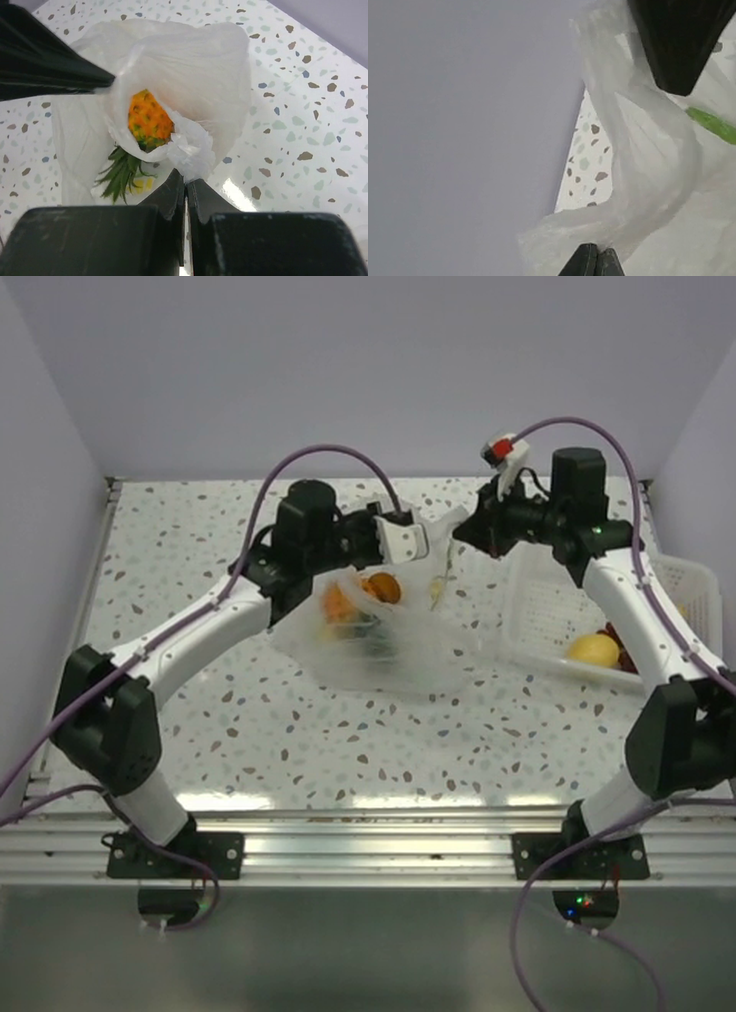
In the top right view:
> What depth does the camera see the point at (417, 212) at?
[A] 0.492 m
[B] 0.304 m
A
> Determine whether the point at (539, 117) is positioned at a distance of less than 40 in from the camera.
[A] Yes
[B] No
A
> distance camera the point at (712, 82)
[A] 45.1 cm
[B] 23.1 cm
A
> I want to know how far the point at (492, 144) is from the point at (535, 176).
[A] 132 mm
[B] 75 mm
B
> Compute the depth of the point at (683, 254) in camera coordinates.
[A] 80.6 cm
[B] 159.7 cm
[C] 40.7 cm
C
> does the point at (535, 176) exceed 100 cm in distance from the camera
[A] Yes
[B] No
B
